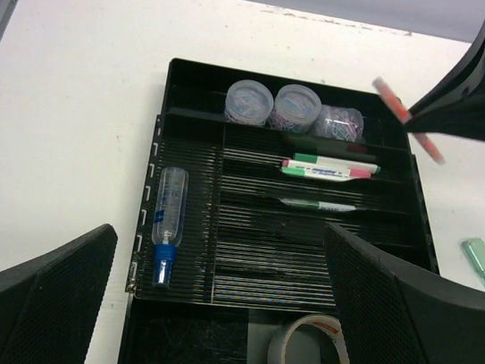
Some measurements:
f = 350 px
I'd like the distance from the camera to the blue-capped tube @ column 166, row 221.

0.37 m

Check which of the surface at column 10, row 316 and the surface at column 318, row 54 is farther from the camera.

the surface at column 318, row 54

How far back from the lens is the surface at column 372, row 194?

0.46 m

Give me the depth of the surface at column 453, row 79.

0.28 m

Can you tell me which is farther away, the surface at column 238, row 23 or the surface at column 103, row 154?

the surface at column 238, row 23

